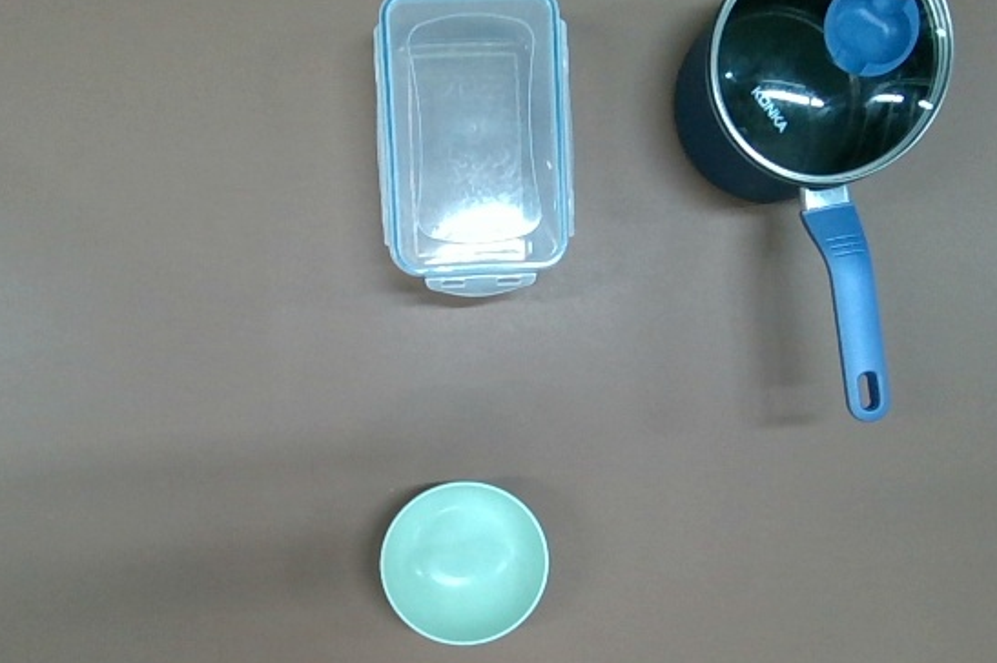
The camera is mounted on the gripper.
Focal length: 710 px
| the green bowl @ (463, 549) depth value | 0.61 m |
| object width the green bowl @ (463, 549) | 0.14 m |
